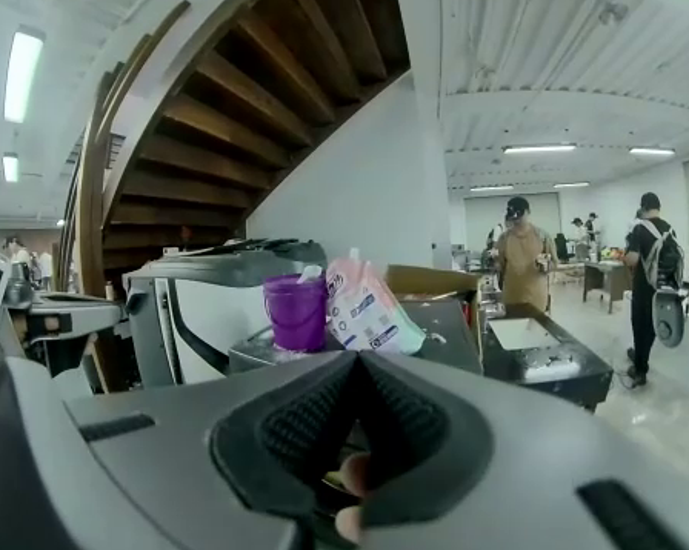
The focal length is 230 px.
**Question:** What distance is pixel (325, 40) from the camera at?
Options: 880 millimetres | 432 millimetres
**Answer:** 880 millimetres

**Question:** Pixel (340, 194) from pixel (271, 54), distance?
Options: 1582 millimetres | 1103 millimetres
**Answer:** 1103 millimetres

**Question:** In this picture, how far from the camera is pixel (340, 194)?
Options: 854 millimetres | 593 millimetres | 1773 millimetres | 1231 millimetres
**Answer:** 1773 millimetres

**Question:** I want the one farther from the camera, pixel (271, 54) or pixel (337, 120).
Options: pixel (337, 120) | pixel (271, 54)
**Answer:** pixel (337, 120)

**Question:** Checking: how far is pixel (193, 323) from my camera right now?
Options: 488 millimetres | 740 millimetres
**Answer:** 740 millimetres

